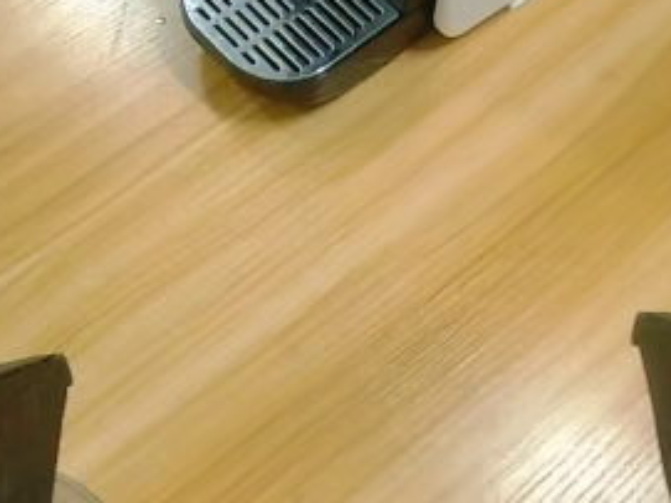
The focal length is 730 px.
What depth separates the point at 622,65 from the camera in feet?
1.243

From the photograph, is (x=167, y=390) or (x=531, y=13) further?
(x=531, y=13)

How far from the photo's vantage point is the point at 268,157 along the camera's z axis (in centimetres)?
34.6

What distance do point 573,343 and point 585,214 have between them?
6.3 centimetres

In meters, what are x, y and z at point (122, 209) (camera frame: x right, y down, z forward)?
(-0.092, -0.017, 0.330)

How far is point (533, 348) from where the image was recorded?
306 millimetres

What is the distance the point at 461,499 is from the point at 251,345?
10.6 cm

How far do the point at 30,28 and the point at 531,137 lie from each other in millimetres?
239

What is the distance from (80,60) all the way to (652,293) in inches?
10.98

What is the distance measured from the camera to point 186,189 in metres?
0.337

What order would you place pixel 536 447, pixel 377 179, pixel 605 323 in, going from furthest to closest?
pixel 377 179 > pixel 605 323 > pixel 536 447

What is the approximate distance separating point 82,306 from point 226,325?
0.197 ft

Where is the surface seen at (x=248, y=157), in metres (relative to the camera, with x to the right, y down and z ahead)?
(-0.039, -0.041, 0.346)

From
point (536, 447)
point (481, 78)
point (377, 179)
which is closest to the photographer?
point (536, 447)

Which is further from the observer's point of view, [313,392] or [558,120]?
[558,120]

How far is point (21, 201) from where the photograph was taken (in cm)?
33.0

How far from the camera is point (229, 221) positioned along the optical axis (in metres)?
0.330

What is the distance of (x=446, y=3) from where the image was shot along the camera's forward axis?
35.4 cm

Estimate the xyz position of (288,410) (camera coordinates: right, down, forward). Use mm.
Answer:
(-19, 63, 289)

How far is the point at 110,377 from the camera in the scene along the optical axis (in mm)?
293

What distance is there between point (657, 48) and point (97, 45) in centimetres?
26.7

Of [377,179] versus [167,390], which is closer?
[167,390]

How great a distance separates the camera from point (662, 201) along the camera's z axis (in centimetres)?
34.3
